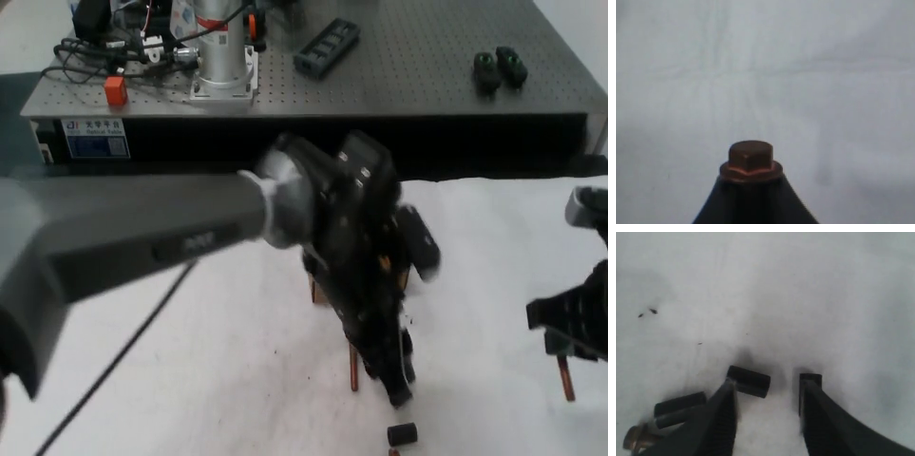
A string stretched from the spot at (860, 153) to the spot at (677, 100) would measure one hundred twenty-three millimetres.
In this photo, of the spot at (712, 128) and the copper hex-head bolt at (751, 159), the one closer to the camera is the copper hex-head bolt at (751, 159).
Relative to the camera, the spot at (627, 155) sits at a depth of two hundred thirty-one millimetres.
